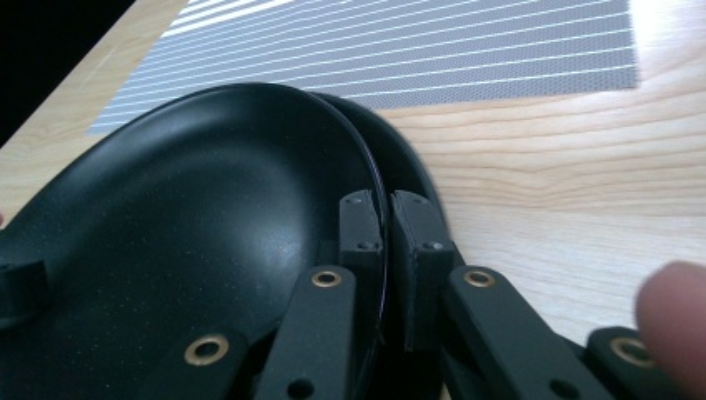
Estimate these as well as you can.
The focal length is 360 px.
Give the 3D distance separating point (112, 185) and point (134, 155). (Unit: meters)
0.020 m
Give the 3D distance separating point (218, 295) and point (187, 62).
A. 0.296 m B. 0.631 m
A
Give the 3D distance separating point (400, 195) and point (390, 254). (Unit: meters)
0.016 m
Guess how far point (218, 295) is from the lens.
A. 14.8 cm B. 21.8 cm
A
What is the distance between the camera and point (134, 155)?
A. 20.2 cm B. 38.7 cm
A
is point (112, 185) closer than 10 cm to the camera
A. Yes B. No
B
